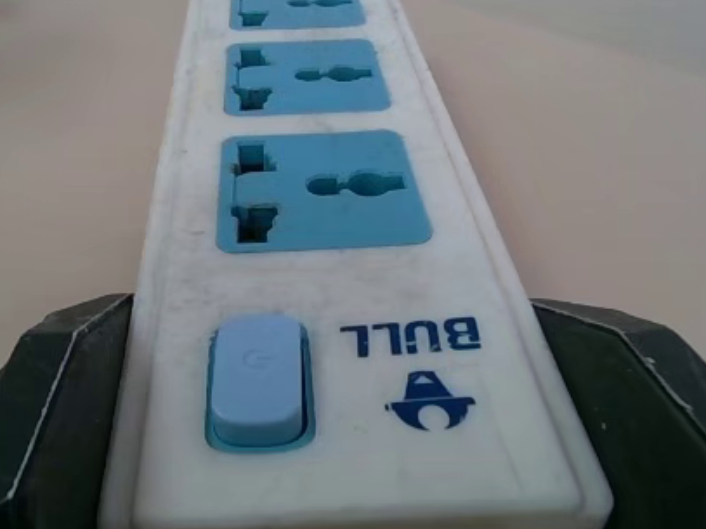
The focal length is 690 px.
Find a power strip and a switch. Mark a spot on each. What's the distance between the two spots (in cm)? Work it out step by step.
Power strip: at (347, 418), depth ≈ 7.8 cm
Switch: at (255, 396), depth ≈ 7.6 cm
Gap in the image plane ≈ 1.1 cm
Depth gap = 7.8 − 7.6 = 0.2 cm
Total distance = √(gap in the image plane² + depth gap²) = √(1.1² + 0.2²) = 1.1 cm
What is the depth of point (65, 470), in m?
0.065
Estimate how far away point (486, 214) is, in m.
0.104
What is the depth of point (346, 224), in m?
0.102
